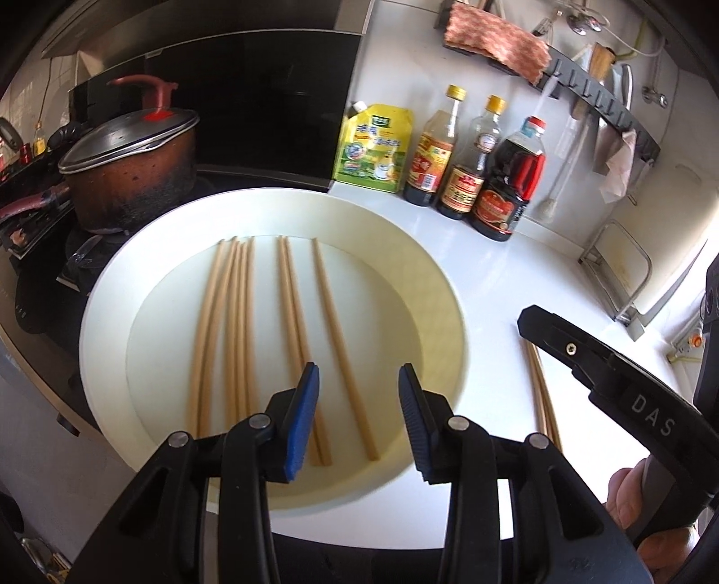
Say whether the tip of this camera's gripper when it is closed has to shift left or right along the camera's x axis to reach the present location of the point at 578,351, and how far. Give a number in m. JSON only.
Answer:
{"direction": "right", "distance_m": 0.098}

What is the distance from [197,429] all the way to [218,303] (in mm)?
112

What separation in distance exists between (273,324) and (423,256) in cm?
14.4

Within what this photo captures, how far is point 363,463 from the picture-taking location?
0.158m

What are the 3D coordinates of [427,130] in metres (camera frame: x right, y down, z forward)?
(0.121, -0.302, 0.410)

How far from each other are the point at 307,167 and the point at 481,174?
0.325 m

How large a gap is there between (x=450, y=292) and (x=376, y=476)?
0.486 feet

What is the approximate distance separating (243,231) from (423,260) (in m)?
0.196

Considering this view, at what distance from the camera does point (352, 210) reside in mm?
280

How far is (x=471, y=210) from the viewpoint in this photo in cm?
50.2

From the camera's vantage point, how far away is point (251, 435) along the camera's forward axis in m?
0.070

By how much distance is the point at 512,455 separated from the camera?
0.065 metres

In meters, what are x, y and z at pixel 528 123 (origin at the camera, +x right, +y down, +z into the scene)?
(0.308, -0.323, 0.351)

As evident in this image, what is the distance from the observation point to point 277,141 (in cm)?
42.9

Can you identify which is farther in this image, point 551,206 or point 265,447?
point 551,206

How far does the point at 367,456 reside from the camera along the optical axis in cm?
16.2

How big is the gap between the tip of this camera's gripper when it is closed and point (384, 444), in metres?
0.078

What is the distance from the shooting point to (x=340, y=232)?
29.7 centimetres

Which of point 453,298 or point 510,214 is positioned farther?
point 510,214

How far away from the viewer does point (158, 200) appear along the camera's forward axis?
22.6 cm

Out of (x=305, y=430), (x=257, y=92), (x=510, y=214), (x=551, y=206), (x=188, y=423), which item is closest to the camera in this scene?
(x=305, y=430)

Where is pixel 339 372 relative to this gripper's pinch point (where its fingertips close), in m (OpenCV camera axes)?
(-0.014, 0.020, 0.075)

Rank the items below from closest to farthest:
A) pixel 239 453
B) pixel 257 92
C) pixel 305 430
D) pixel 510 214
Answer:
pixel 239 453, pixel 305 430, pixel 257 92, pixel 510 214

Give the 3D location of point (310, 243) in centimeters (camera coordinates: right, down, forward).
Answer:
(-5.5, -6.5, 30.3)

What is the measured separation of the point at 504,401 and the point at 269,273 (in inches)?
10.80

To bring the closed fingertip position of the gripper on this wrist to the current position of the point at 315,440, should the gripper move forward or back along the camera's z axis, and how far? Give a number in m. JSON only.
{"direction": "forward", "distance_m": 0.033}

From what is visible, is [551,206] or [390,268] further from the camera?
[551,206]
